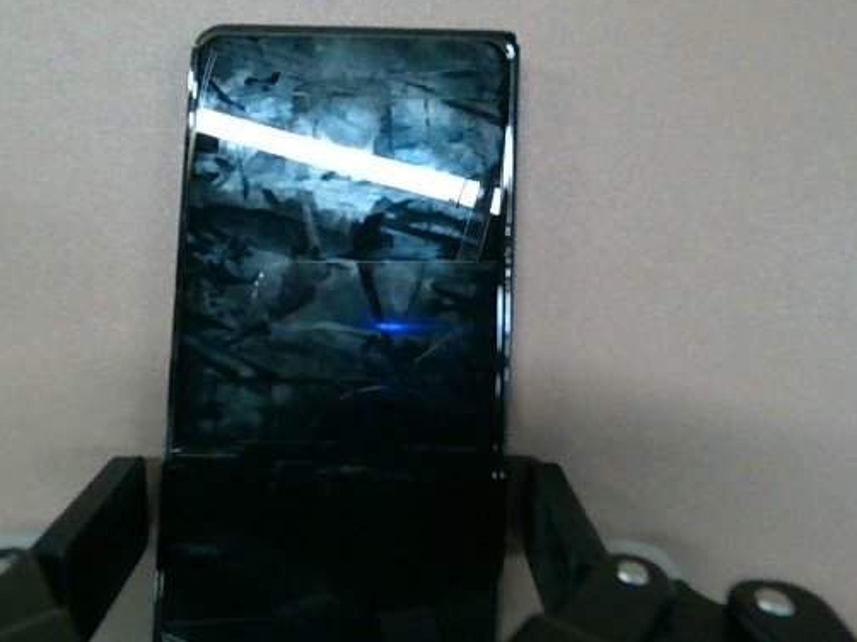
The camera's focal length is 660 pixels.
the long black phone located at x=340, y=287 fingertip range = 0.054 meters
